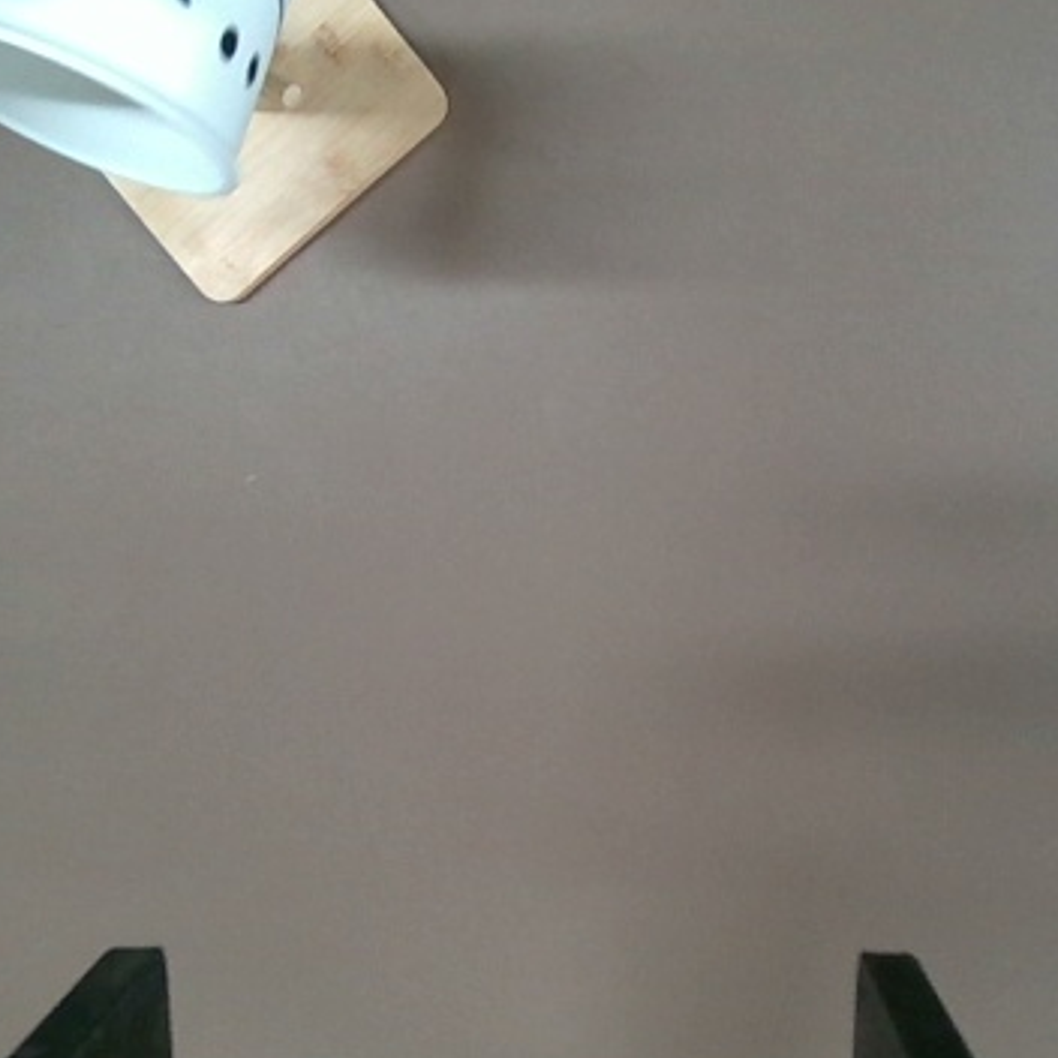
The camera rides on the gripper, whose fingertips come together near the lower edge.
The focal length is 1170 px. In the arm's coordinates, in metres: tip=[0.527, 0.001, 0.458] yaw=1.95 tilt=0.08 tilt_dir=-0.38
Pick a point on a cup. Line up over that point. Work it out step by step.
Cup: at (118, 52)
Where the gripper would land: (617, 562)
Gap right in the image: about -0.120 m
Gap up in the image: about 0.179 m
Image right, in the arm's axes = (cos(yaw), sin(yaw)) = (cos(1.95), sin(1.95)) = (-0.370, 0.929)
Image up, in the arm's axes = (-sin(yaw), cos(yaw)) = (-0.929, -0.370)
Move = gap right * image right + gap up * image up = -0.120 * (-0.370, 0.929) + 0.179 * (-0.929, -0.370) = (-0.122, -0.178) m
New position = tip + move = (0.527, 0.001) + (-0.122, -0.178) = (0.405, -0.177) m
Distance to move = sqrt((-0.122)^2 + (-0.178)^2) = 0.216 m
Lined up already (within 0.02 m)? 0.216 >= 0.02, so no
